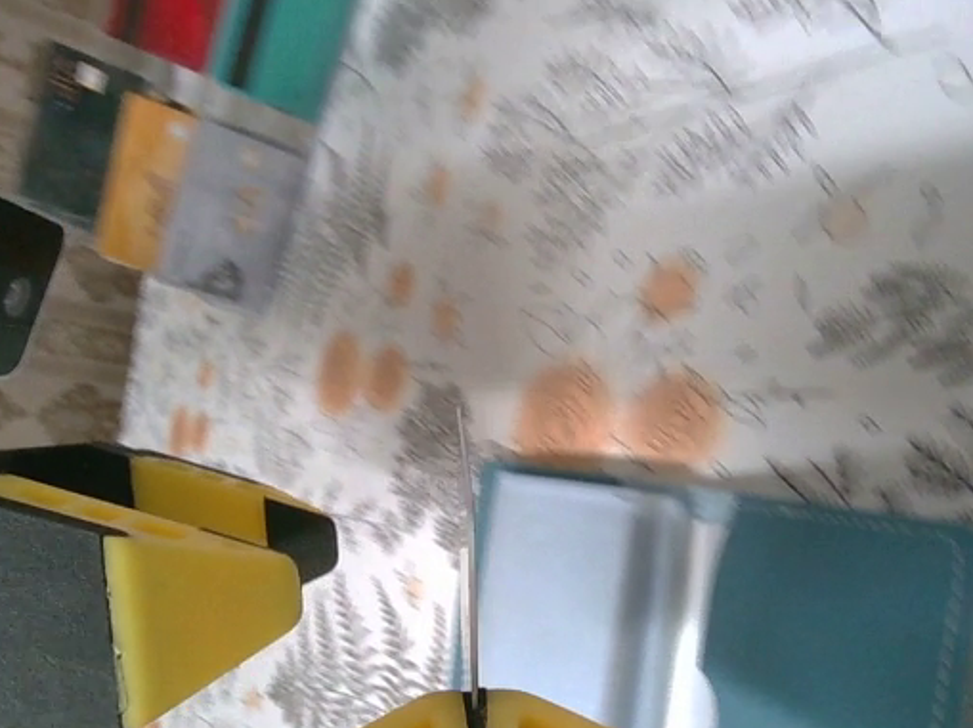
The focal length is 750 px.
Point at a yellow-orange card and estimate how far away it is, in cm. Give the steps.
Position in the image: (151, 136)
Edges: (118, 263), (162, 103)
Size in the image = √((162 - 118)² + (263 - 103)²) = 166 px
Physical size ≈ 8.8 cm
Depth = focal length · physical size / size in the image = 750 · 8.8 / 166 = 39.8 cm
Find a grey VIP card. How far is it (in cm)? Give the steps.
Position in the image: (228, 228)
Edges: (208, 295), (256, 138)
Size in the image = √((256 - 208)² + (295 - 138)²) = 164 px
Physical size ≈ 8.8 cm
Depth = focal length · physical size / size in the image = 750 · 8.8 / 164 = 40.2 cm
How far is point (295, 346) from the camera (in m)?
0.387
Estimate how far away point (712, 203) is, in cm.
20.1
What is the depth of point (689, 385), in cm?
20.0
